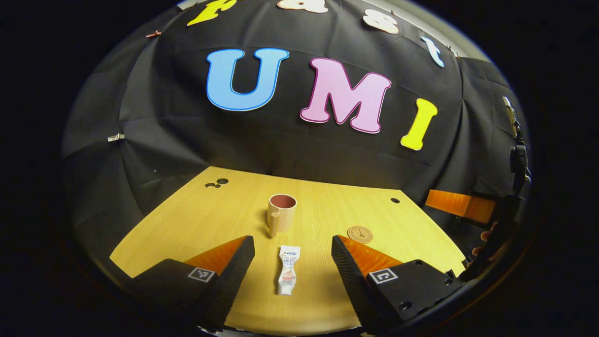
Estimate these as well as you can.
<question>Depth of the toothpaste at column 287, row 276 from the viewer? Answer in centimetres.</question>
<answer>24.9 centimetres</answer>
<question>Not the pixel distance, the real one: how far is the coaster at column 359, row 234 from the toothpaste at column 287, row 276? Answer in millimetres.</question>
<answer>299 millimetres</answer>
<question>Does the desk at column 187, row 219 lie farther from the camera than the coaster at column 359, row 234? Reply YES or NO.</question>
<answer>NO</answer>
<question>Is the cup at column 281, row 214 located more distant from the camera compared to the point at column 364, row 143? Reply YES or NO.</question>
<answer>NO</answer>
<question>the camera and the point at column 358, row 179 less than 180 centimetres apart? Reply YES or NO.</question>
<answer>YES</answer>
